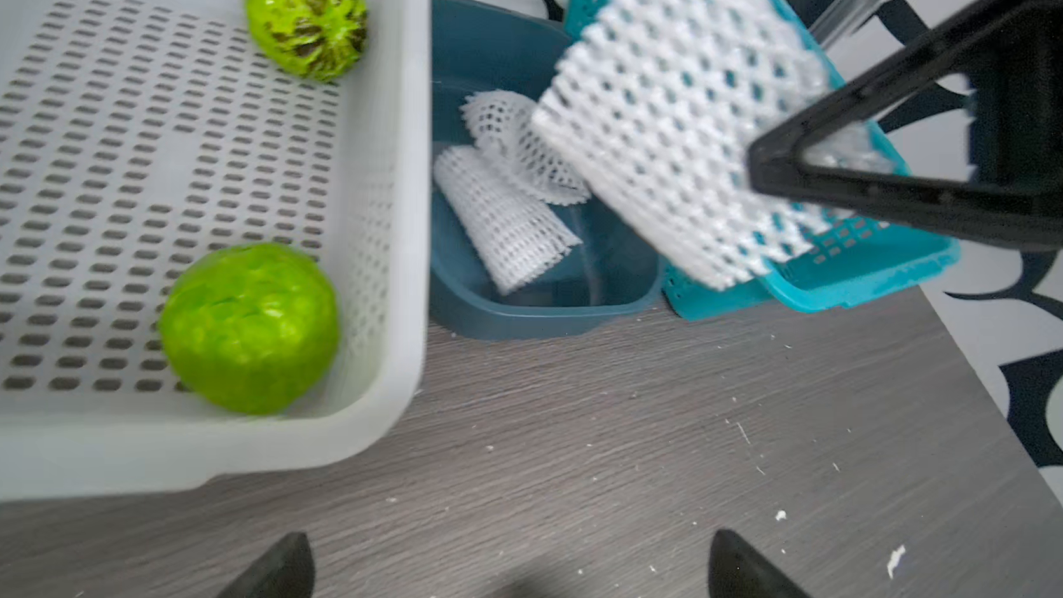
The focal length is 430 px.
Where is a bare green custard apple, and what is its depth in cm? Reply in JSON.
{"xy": [306, 7], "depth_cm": 26.0}
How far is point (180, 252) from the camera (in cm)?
23.7
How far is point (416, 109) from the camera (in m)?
0.203
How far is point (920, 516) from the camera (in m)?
0.359
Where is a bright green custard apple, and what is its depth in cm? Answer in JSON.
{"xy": [251, 307], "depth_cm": 17.2}
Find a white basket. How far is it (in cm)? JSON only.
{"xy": [98, 140], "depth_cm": 24.5}
